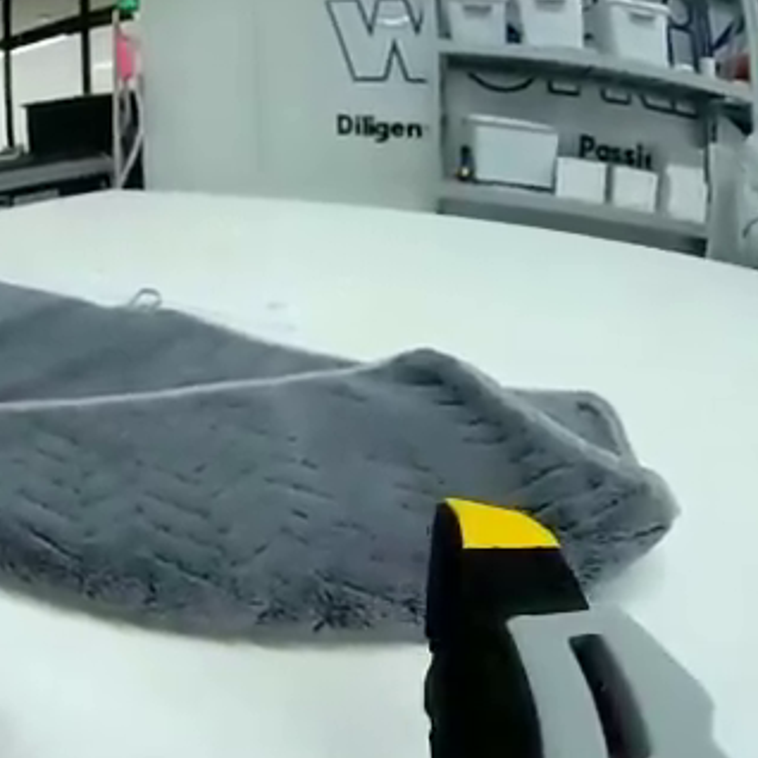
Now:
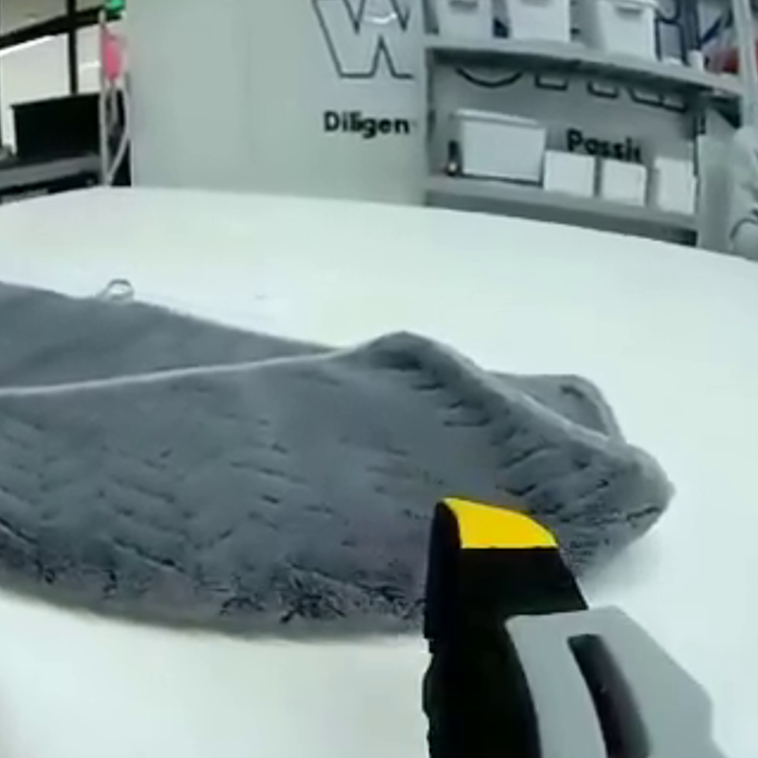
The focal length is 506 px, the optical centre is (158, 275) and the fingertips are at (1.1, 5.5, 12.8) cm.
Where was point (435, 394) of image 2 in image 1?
[454, 410]
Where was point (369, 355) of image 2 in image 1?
[392, 370]
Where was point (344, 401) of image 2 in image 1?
[370, 417]
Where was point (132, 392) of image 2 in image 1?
[162, 406]
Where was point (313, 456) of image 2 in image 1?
[341, 472]
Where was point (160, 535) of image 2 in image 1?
[198, 549]
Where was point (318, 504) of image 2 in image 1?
[345, 519]
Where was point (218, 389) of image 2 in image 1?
[248, 404]
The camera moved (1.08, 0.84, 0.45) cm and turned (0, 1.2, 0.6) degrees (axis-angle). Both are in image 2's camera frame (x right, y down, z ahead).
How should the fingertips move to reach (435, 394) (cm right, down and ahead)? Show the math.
In image 1: (454, 410)
Lens distortion: too large to triangulate
Estimated depth ~ 20.9 cm
Right of the camera ~ 13.1 cm
Down from the camera ~ 5.6 cm
From the fingertips = (right, down, depth) - fingertips = (13.1, 5.6, 20.9) - (1.1, 5.5, 12.8) = (12.0, 0.1, 8.1) cm
If I closed now, would that point be between the fingertips? no
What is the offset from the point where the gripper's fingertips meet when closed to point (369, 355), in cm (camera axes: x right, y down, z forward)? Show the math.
In image 1: (392, 370)
Lens distortion: too large to triangulate
Estimated depth ~ 24.8 cm
Right of the camera ~ 11.1 cm
Down from the camera ~ 4.2 cm
From the fingertips = (right, down, depth) - fingertips = (11.1, 4.2, 24.8) - (1.1, 5.5, 12.8) = (10.0, -1.3, 12.0) cm
If I closed now, would that point be between the fingertips? no
